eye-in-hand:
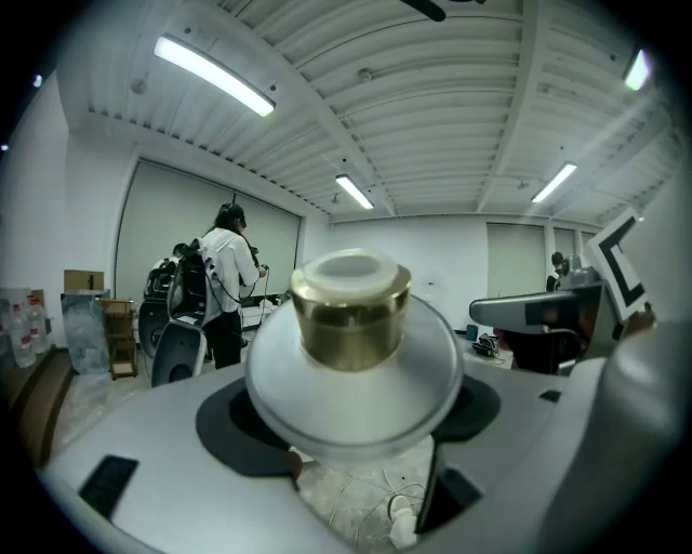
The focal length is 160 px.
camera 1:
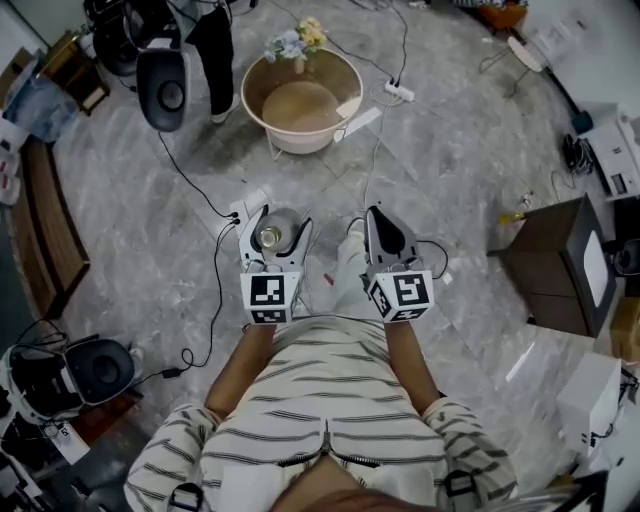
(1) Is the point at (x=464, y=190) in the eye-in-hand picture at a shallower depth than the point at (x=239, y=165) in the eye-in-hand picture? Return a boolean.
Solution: false
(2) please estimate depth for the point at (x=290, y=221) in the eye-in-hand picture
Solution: roughly 3.57 m
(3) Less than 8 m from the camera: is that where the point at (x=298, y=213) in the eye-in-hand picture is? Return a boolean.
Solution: true
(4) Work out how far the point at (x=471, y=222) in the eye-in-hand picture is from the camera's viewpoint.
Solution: roughly 2.94 m
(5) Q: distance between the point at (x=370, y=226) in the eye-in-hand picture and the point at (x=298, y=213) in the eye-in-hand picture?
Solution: roughly 1.79 m
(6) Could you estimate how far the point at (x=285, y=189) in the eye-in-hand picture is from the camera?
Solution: roughly 3.02 m
